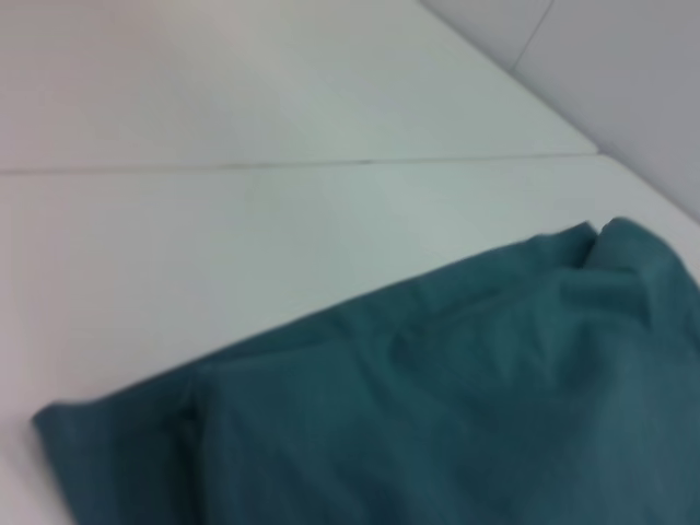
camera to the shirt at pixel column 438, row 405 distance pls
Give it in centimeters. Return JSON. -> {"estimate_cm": 37.1}
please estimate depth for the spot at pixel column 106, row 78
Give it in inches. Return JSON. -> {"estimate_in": 19.5}
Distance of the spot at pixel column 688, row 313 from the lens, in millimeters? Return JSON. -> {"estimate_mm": 529}
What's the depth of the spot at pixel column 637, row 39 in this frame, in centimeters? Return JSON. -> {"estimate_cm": 86.5}
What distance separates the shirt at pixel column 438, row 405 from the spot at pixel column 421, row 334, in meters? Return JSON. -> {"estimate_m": 0.056}
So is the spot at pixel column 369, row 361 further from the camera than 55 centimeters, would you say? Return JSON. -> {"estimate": false}
